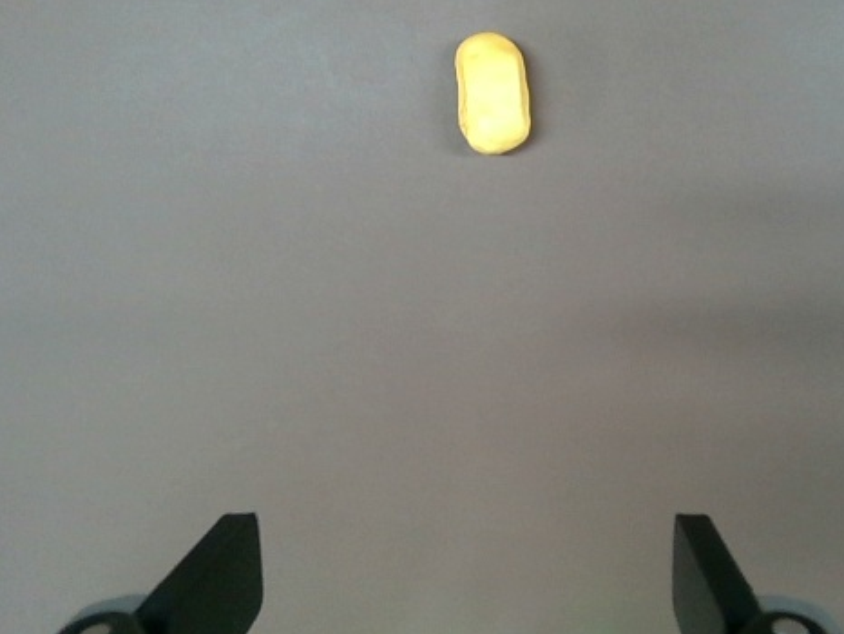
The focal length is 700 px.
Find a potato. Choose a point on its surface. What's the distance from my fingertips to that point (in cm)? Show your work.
Where the fingertips would meet: pixel (468, 561), depth ≈ 16.4 cm
Potato: pixel (491, 93), depth ≈ 52.4 cm
Ahead = object depth − fingertip depth = 52.4 − 16.4 = 36.0 cm
Right of the fingertips ≈ -0.5 cm
Down from the fingertips ≈ -21.3 cm
Straight-line distance = √(ahead² + right² + down²) = √(36.0² + (-0.5)² + (-21.3)²) = 41.8 cm
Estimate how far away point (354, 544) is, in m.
0.689
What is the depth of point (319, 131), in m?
0.597
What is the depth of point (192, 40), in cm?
58.6
